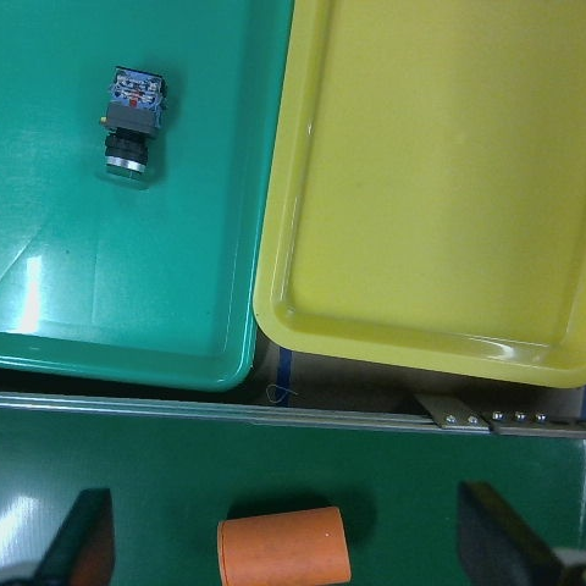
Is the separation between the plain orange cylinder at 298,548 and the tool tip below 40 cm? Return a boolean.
True

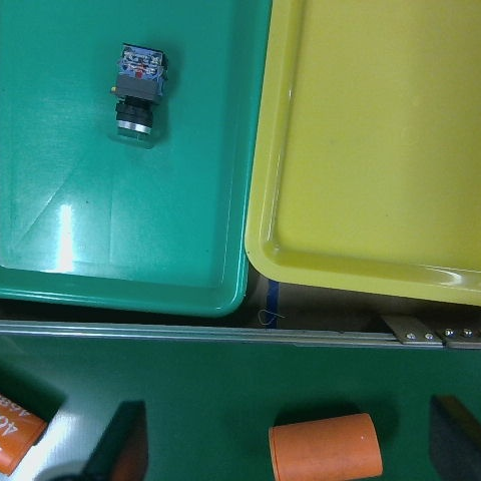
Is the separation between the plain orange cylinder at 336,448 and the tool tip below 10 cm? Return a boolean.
False

